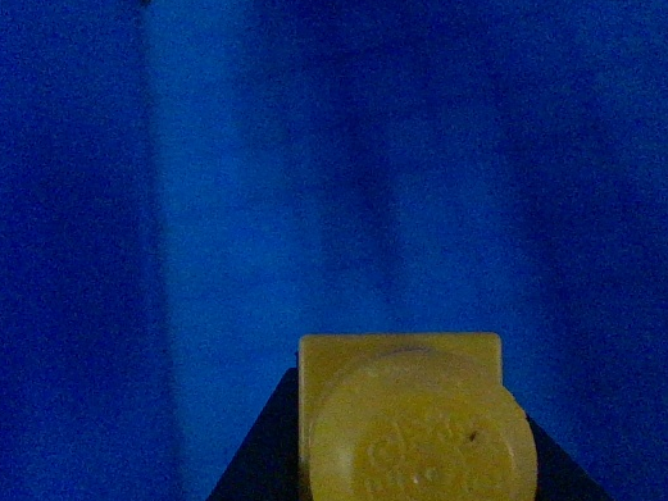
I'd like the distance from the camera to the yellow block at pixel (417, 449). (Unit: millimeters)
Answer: ~66 mm
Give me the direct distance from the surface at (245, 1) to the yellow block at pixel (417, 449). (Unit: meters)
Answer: ~0.260 m
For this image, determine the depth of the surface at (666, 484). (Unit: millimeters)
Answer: ~186 mm
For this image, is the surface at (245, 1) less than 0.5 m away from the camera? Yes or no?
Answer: yes
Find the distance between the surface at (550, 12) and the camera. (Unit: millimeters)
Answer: ~243 mm
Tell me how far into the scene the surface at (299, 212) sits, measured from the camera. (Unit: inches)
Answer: ~9.0 in
